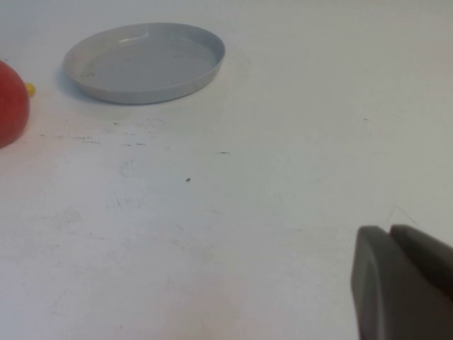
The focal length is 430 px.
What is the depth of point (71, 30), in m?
0.602
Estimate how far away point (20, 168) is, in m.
0.368
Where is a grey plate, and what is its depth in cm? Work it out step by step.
Position in the image: (144, 61)
Endpoints: (62, 71), (223, 56)
Span in pixels = sqrt((223 - 62)^2 + (71 - 56)^2) = 162 px
Real span: about 17.8 cm
Depth = focal length * real span / span in pixels = 430 * 17.8 / 162 = 47.2 cm
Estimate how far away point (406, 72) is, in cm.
47.3
